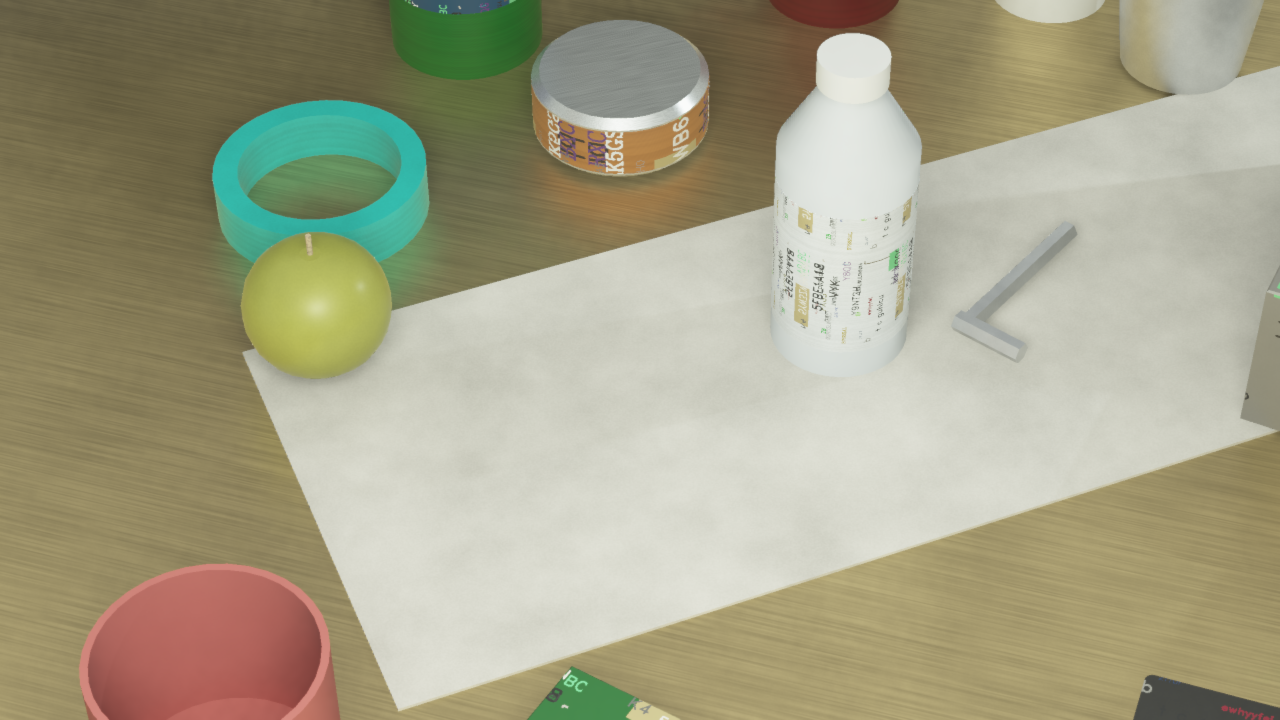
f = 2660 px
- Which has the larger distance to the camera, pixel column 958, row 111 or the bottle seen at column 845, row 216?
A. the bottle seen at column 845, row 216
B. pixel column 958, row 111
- B
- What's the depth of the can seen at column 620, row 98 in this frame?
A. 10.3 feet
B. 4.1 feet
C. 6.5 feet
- B
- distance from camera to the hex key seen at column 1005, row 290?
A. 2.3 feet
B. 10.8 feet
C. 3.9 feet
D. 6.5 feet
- C
